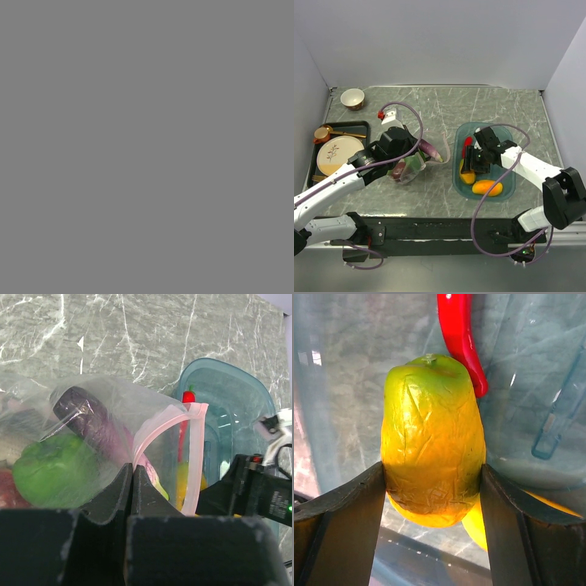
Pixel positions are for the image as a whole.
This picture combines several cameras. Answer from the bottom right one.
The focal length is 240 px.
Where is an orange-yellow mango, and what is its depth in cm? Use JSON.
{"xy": [431, 446], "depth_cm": 11.8}
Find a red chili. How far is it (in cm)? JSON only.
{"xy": [459, 336], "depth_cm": 13.2}
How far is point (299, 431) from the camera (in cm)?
26.5
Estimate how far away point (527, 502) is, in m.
0.09
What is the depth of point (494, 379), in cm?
15.8
